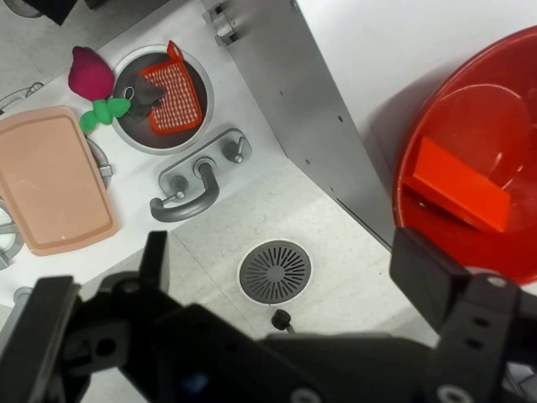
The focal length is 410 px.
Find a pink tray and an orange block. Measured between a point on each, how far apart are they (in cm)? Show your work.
Pink tray: pixel (46, 179), depth ≈ 62.6 cm
Orange block: pixel (460, 187), depth ≈ 25.7 cm
Offset in the image plane ≈ 40.5 cm
Depth offset = 62.6 − 25.7 = 36.9 cm
Straight-line distance = √(offset in the image plane² + depth offset²) = √(40.5² + 36.9²) = 54.8 cm
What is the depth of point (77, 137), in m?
0.611
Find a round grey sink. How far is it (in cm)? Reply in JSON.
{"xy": [139, 130], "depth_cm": 65.3}
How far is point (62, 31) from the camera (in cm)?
95.9
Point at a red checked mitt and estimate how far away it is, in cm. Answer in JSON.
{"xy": [175, 103], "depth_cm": 64.2}
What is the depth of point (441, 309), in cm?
12.9
